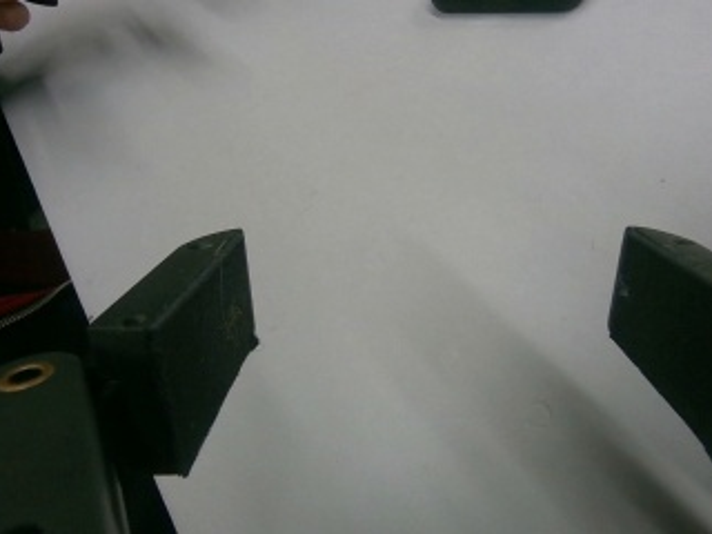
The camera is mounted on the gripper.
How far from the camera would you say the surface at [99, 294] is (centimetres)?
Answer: Its depth is about 21.5 cm.
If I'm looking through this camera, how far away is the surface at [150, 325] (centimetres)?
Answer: About 6.9 cm.
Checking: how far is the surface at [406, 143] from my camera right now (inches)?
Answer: Its depth is about 7.9 in.
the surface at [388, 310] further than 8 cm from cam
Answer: Yes.
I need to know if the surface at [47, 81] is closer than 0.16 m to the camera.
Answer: No.
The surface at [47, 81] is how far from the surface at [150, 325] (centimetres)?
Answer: Roughly 36.4 cm in a straight line.
